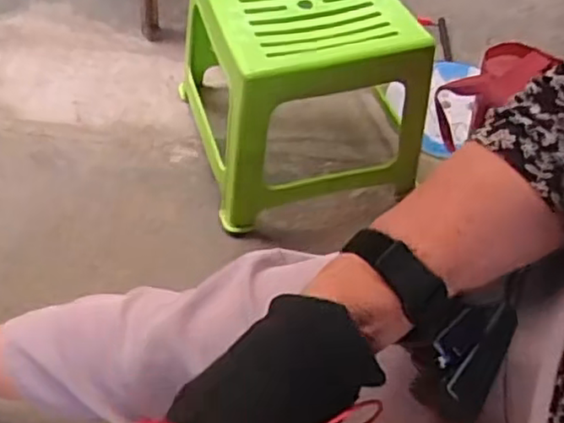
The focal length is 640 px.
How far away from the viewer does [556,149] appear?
372 millimetres

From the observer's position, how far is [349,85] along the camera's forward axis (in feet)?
2.636

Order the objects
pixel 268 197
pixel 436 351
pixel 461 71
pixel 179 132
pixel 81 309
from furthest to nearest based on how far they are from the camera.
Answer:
pixel 461 71
pixel 179 132
pixel 268 197
pixel 81 309
pixel 436 351

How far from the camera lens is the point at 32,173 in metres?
0.965

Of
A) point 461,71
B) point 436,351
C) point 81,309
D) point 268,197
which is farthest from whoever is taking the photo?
point 461,71

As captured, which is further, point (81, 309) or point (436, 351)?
point (81, 309)

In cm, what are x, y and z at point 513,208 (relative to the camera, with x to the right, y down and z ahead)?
(12.7, -0.3, 37.2)

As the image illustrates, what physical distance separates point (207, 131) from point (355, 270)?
2.152ft

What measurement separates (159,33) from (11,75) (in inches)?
10.96

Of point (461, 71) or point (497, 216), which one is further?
point (461, 71)

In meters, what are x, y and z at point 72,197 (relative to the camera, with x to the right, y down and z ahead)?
(-0.315, -0.022, 0.939)

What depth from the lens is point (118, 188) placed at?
0.954 metres

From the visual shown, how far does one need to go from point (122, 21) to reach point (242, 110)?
56.1 cm

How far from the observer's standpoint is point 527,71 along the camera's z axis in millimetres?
742

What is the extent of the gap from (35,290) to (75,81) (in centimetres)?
40.9

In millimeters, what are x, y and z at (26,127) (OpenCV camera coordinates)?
(-421, -138, 1017)

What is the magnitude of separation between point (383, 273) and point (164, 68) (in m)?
0.879

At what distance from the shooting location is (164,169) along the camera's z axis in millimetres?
986

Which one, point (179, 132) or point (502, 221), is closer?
point (502, 221)

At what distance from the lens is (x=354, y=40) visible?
0.806 meters

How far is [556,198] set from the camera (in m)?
0.376

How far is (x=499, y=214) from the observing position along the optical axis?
372mm

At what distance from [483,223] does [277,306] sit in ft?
0.406
